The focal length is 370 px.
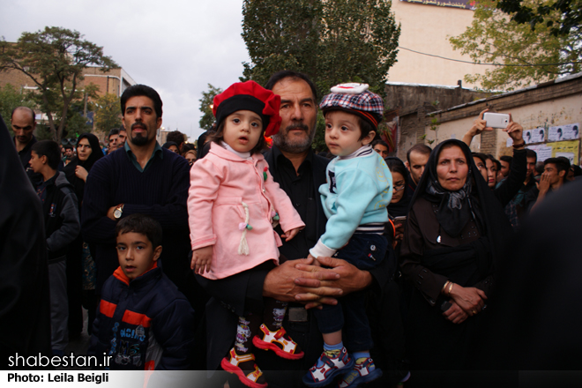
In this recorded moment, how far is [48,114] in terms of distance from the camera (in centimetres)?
3709

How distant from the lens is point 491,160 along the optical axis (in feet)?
21.3

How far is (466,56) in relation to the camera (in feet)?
108

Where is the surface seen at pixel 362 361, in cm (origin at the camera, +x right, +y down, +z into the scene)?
(42, 98, 218)

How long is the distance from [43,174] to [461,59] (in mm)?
35483

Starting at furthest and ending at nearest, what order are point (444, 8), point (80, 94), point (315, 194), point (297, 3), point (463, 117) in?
point (80, 94), point (444, 8), point (297, 3), point (463, 117), point (315, 194)

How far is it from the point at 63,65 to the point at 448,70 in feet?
117

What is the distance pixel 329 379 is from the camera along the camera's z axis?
6.65ft

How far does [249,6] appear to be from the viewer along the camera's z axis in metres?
19.3

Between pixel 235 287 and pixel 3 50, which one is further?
pixel 3 50

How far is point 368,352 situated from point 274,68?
57.4ft

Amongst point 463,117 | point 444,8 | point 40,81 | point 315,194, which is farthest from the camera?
point 40,81

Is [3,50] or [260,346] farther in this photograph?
[3,50]

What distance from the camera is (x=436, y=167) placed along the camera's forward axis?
3.03m

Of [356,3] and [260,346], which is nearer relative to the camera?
[260,346]

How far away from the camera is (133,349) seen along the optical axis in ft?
8.05

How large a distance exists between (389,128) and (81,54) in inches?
1340

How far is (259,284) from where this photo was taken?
2.02 m

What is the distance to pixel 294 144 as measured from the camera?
2.53 m

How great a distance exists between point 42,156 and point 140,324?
2522mm

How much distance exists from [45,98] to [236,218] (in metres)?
43.5

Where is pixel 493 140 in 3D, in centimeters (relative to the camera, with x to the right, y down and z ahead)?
(676, -178, 1252)

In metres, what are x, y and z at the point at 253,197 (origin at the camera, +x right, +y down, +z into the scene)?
(-0.21, 0.02, 2.14)
